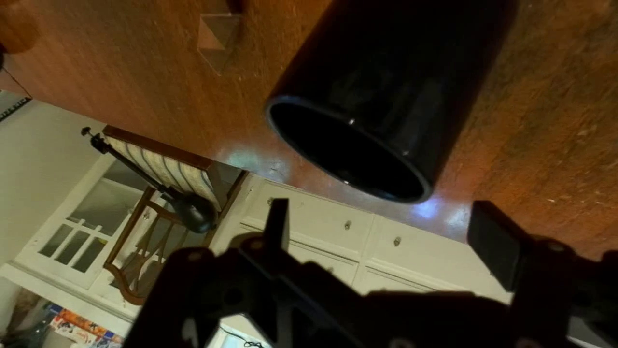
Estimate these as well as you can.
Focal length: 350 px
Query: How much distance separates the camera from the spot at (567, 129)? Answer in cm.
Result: 22.1
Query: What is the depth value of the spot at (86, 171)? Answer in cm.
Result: 192.7
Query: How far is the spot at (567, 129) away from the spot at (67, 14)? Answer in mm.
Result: 414
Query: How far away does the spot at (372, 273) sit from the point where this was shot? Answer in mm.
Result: 1582
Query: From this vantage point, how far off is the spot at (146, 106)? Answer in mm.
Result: 405
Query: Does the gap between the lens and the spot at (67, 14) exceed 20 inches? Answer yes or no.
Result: No
